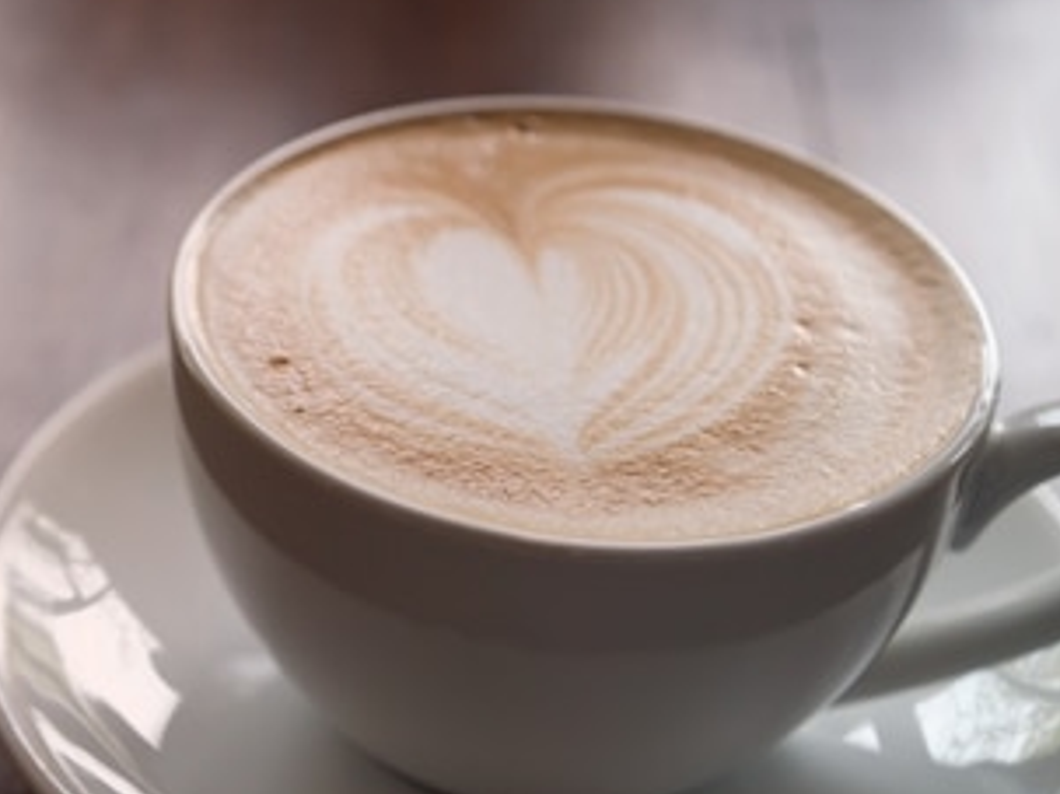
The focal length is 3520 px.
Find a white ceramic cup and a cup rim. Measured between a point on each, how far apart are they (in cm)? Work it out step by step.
White ceramic cup: pixel (638, 617), depth ~ 41.2 cm
Cup rim: pixel (568, 543), depth ~ 40.9 cm
Difference across the image ~ 1.2 cm
Depth difference = 41.2 - 40.9 = 0.3 cm
Total distance = sqrt(difference across the image**2 + depth difference**2) = sqrt(1.2**2 + 0.3**2) = 1.2 cm
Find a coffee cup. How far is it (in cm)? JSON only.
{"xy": [610, 449], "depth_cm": 43.2}
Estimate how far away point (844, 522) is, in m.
0.414
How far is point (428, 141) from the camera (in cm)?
49.5
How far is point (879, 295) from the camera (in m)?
0.459
